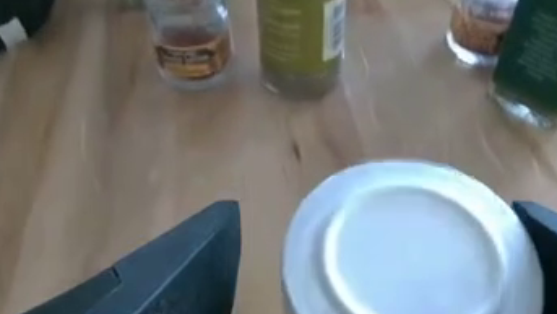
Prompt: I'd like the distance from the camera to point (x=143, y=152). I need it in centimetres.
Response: Around 25.3 centimetres.

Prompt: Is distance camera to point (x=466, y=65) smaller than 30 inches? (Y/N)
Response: Y

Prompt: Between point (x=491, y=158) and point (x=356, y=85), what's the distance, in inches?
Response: That's roughly 3.2 inches.

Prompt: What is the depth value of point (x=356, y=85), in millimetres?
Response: Estimated at 281 millimetres.

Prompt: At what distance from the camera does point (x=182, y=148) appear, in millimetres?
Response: That's 254 millimetres.

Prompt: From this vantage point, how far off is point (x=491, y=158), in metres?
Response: About 0.243 metres from the camera.

